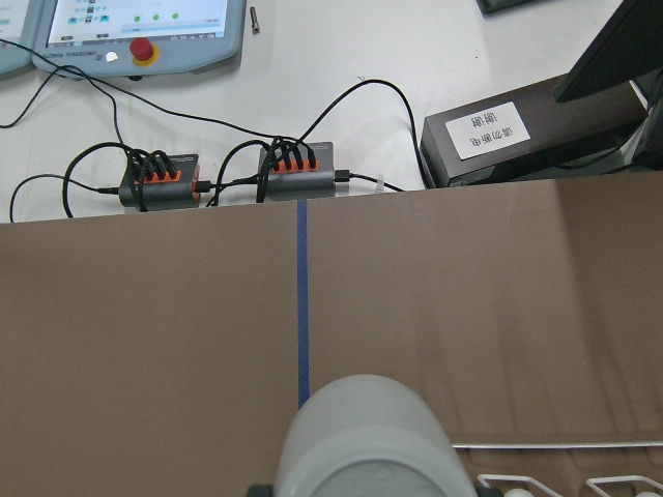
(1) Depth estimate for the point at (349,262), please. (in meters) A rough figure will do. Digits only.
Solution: 0.47
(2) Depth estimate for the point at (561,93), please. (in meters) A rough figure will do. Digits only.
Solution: 0.44
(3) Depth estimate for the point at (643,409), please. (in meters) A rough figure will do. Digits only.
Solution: 0.41
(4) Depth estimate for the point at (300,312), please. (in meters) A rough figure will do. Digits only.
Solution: 0.46
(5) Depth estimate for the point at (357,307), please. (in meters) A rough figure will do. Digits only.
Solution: 0.45
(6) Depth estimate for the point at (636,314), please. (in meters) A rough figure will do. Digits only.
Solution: 0.43
